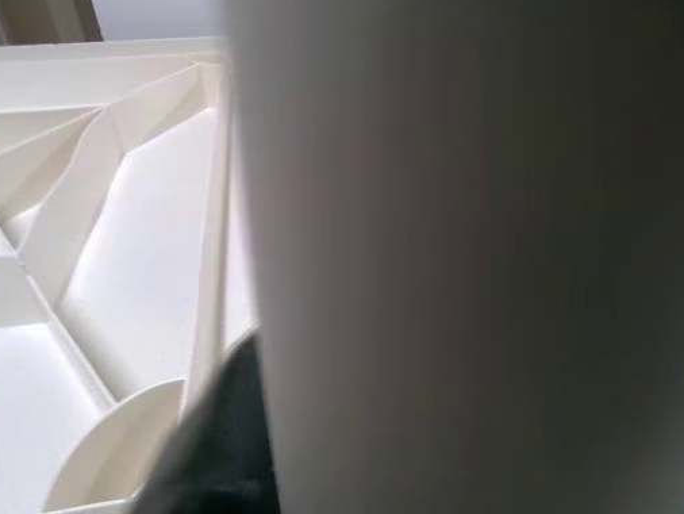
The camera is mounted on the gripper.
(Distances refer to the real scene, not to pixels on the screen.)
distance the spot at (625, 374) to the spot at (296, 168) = 1.4 inches
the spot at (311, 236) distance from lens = 2.1 inches
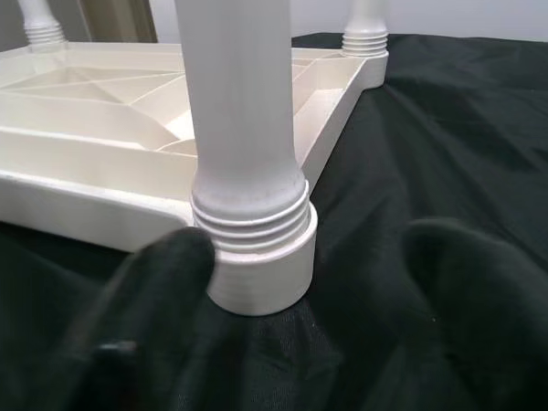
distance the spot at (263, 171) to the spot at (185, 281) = 1.9 inches
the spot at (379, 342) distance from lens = 4.9 inches
